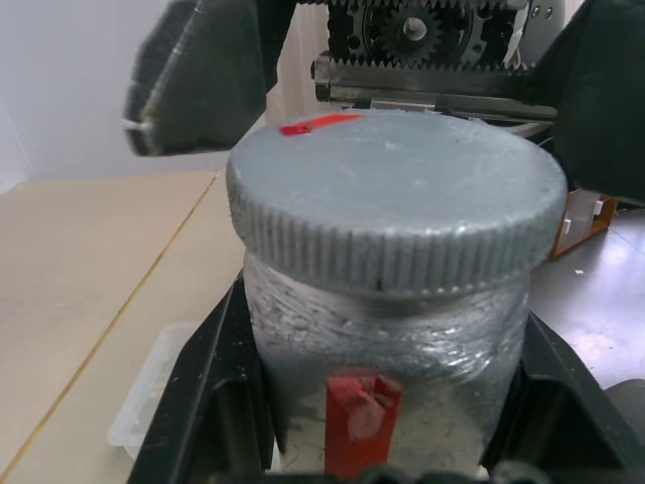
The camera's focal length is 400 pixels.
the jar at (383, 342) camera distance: 5.4 cm
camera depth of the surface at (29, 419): 28.7 cm
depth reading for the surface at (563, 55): 8.7 cm
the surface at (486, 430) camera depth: 6.4 cm
